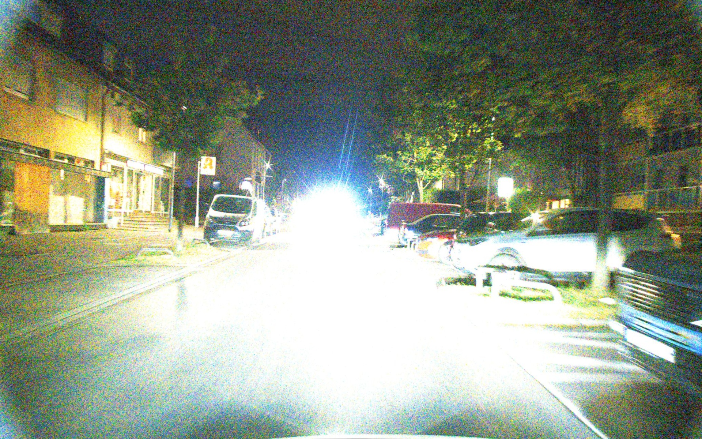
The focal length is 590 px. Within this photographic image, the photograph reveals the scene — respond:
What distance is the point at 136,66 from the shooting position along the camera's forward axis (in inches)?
682

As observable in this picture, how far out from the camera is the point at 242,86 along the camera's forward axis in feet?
53.9

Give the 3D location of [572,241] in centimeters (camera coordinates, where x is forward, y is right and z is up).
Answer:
(1166, 426, -48)

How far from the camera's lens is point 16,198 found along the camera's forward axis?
2240 cm

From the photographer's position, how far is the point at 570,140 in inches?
1200

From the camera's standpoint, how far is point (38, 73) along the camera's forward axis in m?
23.1

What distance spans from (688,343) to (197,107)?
50.0 feet

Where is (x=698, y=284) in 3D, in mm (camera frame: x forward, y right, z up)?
(4148, 2399, -459)

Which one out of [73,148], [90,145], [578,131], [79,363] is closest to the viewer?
[79,363]

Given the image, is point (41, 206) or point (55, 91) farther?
point (55, 91)

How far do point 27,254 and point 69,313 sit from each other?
8.23 m

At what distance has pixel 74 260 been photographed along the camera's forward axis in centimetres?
1439

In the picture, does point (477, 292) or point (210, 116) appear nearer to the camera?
point (477, 292)

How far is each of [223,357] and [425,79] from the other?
15.4m

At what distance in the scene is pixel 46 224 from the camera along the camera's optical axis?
22.8 m

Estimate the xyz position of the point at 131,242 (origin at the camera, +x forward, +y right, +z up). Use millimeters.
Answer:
(21324, -8132, -910)

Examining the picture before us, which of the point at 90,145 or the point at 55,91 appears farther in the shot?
the point at 90,145

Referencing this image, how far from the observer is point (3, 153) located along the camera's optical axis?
19796mm

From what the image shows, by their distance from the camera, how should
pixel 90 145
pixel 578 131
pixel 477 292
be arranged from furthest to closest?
pixel 578 131
pixel 90 145
pixel 477 292

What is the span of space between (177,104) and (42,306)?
984 centimetres

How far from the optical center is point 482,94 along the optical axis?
19042mm

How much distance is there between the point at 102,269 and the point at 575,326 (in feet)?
33.1

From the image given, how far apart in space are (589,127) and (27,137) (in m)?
26.0
